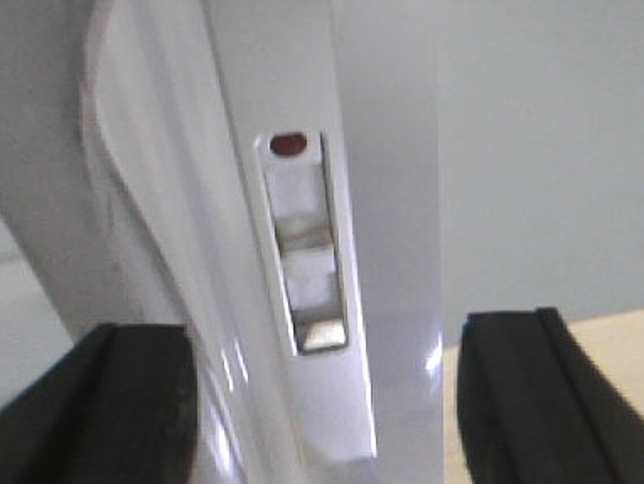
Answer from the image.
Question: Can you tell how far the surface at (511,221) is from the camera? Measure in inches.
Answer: 59.0

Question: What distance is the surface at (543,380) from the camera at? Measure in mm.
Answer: 96

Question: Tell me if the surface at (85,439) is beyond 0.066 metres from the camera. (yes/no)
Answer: Yes

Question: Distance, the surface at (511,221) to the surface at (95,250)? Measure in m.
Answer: 1.418

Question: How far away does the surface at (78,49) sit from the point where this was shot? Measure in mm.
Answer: 104

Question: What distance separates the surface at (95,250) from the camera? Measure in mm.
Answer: 133

